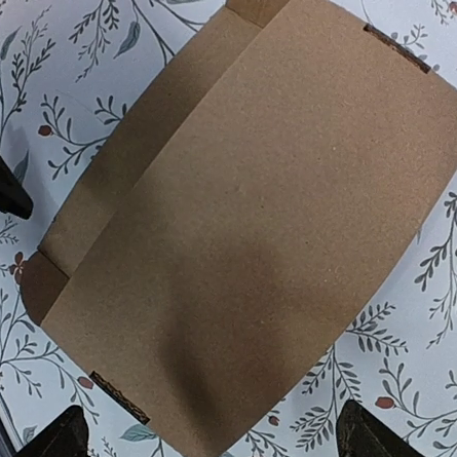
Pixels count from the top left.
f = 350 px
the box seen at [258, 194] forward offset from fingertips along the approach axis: 0.05 m
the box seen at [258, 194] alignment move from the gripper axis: 0.02 m right and 0.05 m up
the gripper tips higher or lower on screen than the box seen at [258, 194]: lower
